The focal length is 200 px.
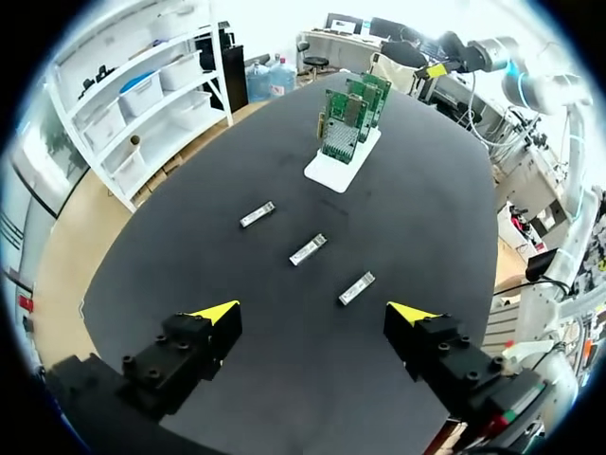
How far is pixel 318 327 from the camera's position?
0.232 metres

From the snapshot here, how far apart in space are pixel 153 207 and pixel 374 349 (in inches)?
17.16

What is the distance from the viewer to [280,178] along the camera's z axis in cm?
33.3

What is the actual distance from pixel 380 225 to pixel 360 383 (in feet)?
0.784

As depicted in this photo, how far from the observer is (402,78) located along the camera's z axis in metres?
1.227

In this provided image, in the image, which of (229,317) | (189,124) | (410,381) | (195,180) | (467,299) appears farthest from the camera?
(189,124)

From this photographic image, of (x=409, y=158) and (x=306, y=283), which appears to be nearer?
(x=306, y=283)

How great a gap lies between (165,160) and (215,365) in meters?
1.591

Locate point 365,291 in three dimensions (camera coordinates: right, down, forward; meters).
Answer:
(0.073, 0.082, 0.258)

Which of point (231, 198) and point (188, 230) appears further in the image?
point (231, 198)

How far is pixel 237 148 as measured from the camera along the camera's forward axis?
0.363m

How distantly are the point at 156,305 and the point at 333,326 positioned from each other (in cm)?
25.9

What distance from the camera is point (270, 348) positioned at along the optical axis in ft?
0.701

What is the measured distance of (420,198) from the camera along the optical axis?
34.3 centimetres

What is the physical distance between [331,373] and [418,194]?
1.121ft

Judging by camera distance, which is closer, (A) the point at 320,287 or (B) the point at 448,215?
(A) the point at 320,287

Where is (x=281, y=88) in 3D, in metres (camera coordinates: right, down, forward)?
(-0.317, -1.475, 1.654)

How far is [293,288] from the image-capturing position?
0.253 meters

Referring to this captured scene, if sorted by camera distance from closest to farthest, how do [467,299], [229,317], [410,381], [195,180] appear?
[229,317]
[410,381]
[467,299]
[195,180]

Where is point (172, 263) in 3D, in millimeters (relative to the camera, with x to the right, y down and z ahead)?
(-213, 48, 247)

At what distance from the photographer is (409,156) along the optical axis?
397 millimetres

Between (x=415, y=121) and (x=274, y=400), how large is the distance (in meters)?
0.729

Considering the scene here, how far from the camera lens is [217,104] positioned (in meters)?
1.438
